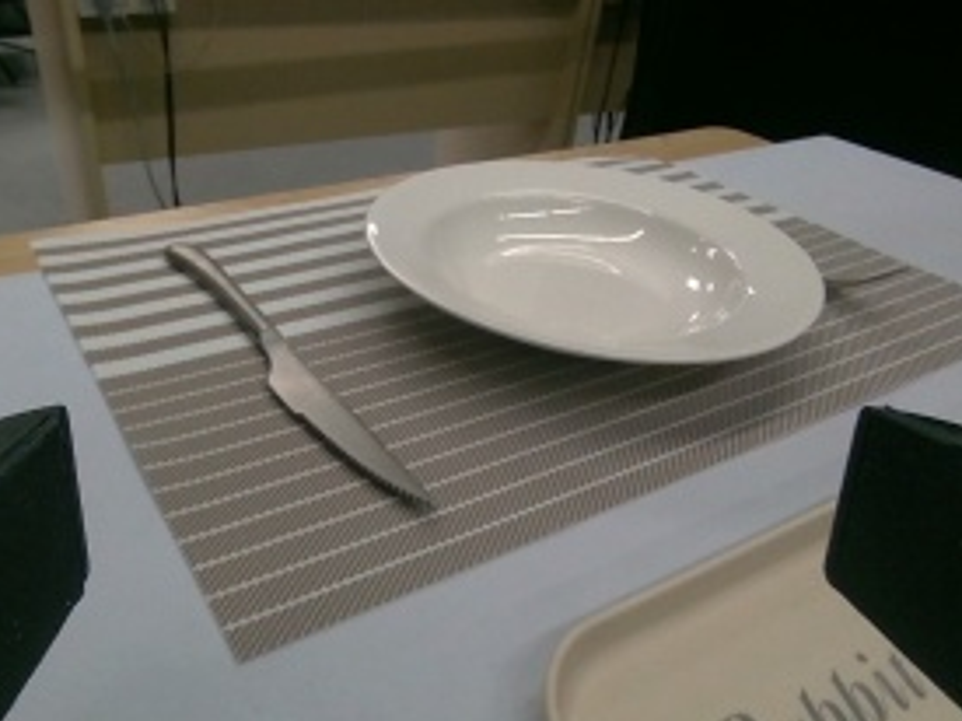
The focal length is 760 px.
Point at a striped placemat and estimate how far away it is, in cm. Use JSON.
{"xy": [536, 432], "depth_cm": 30.1}
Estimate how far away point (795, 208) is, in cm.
51.5
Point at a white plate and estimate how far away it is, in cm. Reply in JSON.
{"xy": [603, 264], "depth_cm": 40.8}
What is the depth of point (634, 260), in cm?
41.0
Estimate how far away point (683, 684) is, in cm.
20.9
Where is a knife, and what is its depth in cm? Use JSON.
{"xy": [309, 400], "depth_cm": 30.4}
